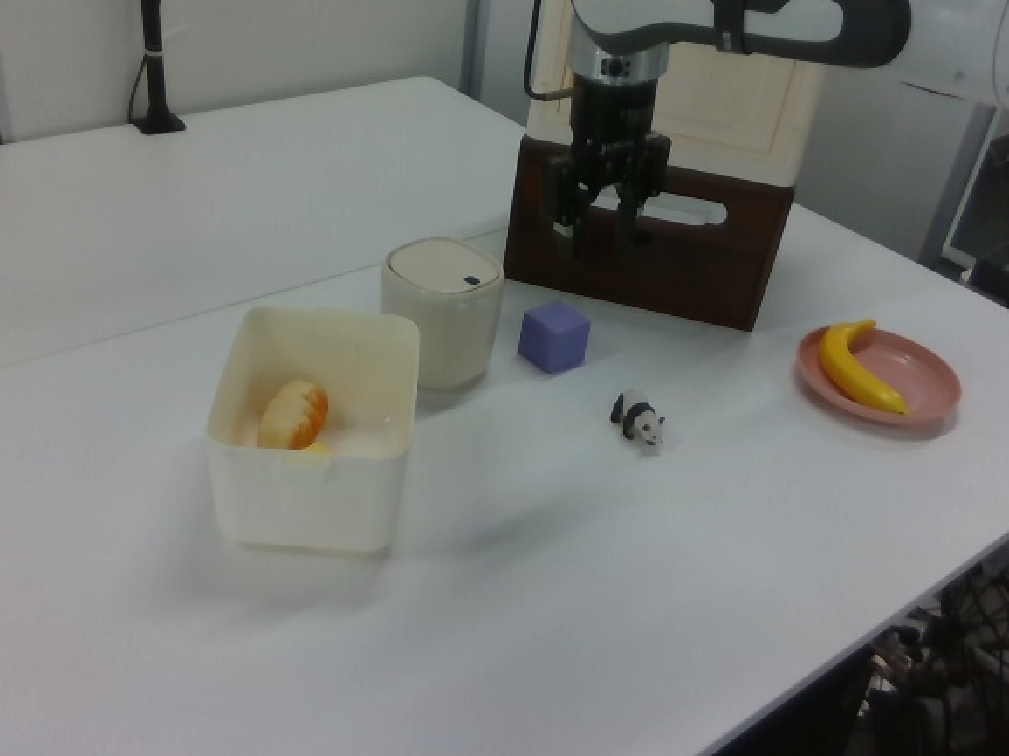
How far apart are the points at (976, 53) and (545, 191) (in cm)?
40.2
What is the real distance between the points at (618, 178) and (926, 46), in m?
0.37
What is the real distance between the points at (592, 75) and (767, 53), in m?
0.24
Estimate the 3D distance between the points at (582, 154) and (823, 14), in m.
0.31
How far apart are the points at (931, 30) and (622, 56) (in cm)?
29.3
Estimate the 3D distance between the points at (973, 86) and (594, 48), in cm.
32.7
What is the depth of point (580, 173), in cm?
97.1
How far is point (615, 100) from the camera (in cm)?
91.4
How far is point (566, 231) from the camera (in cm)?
98.4
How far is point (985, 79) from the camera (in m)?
0.64
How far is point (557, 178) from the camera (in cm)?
94.0
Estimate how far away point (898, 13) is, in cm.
63.6
